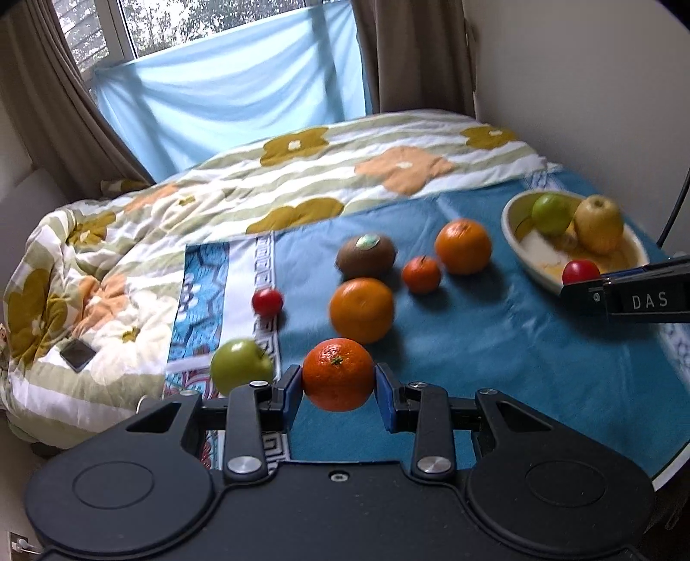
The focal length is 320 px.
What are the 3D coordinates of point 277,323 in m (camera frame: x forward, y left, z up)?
(0.330, 0.064, -0.025)

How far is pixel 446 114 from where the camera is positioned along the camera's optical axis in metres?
1.21

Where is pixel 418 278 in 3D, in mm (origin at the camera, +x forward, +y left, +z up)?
(310, -78, 21)

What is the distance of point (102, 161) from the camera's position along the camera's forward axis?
4.022 ft

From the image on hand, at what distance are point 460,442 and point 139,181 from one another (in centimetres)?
178.6

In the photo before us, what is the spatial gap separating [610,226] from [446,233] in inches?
8.37

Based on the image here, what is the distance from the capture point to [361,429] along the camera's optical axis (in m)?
0.24

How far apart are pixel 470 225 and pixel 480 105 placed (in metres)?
1.41

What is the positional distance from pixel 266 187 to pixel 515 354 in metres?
0.91

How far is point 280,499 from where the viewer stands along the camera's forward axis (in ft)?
0.17

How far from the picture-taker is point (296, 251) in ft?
1.33

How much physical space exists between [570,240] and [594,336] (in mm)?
149

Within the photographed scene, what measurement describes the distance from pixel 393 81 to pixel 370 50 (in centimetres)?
19.1

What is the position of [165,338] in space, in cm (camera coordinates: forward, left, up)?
(60.7, 36.8, -8.1)

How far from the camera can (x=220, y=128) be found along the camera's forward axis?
1382 mm

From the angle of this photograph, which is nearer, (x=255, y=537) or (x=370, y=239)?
(x=255, y=537)

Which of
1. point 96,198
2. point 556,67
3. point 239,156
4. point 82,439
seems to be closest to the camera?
point 82,439

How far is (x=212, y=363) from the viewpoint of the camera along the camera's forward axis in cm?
25.1

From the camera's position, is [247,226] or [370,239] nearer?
[370,239]

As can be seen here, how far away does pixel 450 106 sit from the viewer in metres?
1.35

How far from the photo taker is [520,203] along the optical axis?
0.36m

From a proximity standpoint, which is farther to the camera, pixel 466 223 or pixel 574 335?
pixel 466 223

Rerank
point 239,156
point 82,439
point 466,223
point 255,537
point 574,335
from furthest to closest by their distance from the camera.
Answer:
1. point 239,156
2. point 82,439
3. point 466,223
4. point 574,335
5. point 255,537
